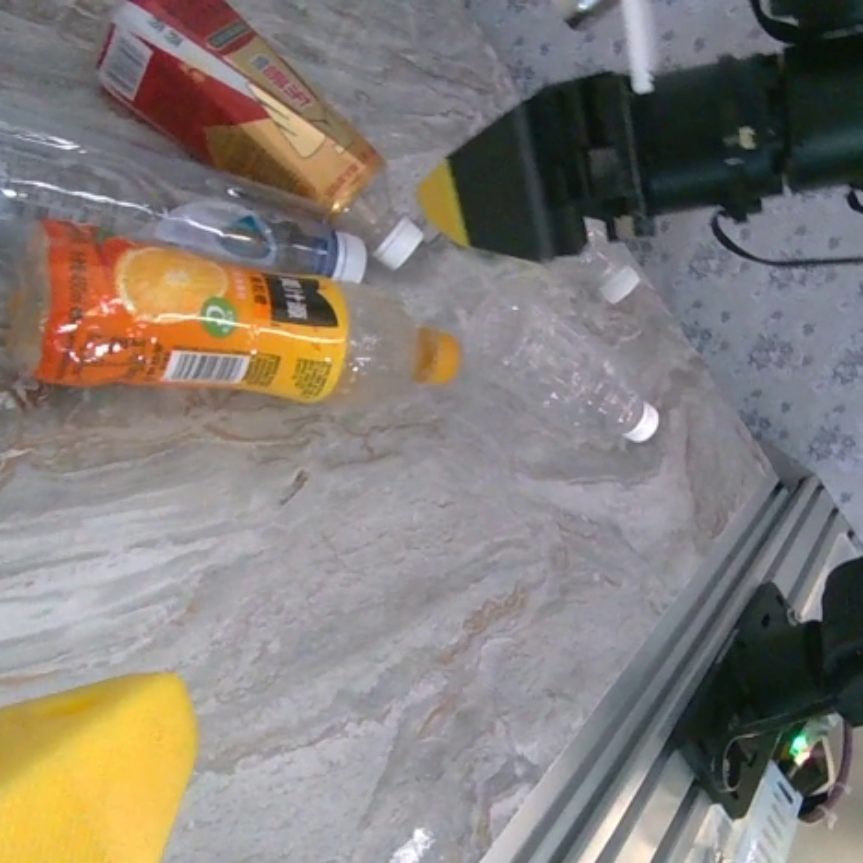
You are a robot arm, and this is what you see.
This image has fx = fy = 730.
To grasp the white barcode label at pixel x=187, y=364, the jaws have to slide left.
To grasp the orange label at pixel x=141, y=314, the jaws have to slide left.
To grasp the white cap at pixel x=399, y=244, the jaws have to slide left.
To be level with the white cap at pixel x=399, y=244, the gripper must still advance 36.4 cm.
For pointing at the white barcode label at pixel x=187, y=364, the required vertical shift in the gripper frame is down.
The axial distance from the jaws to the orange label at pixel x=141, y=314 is 20.4 cm.
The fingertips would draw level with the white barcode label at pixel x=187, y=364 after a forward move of 21.7 cm.
